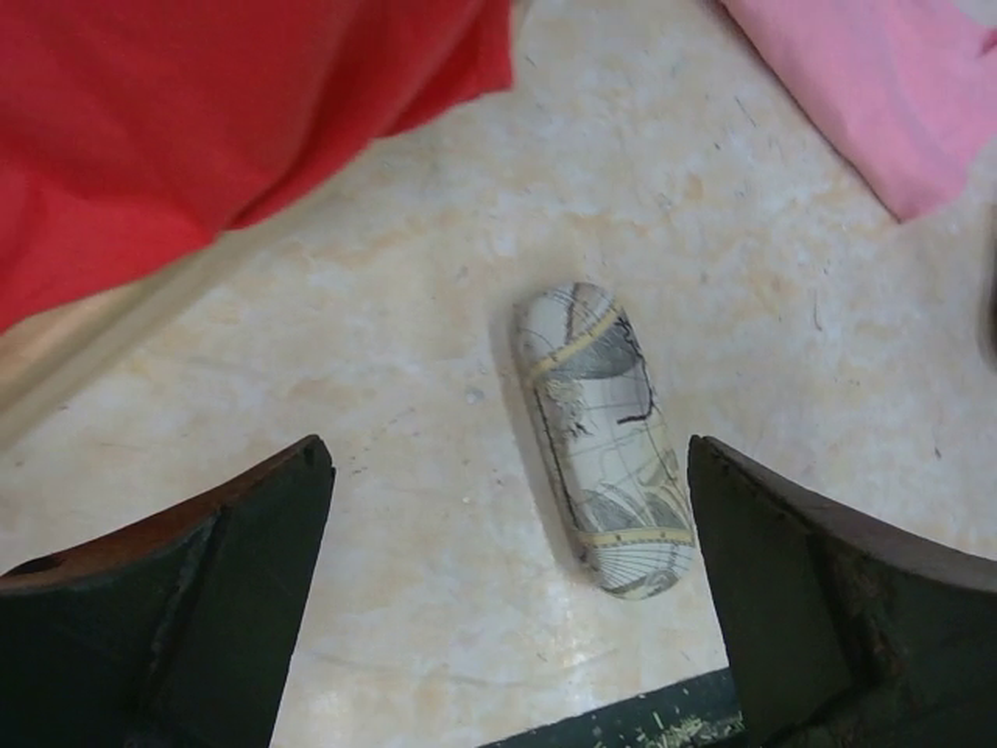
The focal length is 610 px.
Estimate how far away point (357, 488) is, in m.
0.288
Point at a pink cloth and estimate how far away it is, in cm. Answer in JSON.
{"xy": [894, 77], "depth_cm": 42.4}
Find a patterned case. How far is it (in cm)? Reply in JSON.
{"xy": [611, 460], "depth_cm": 28.6}
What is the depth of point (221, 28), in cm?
16.5
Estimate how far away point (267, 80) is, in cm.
17.1
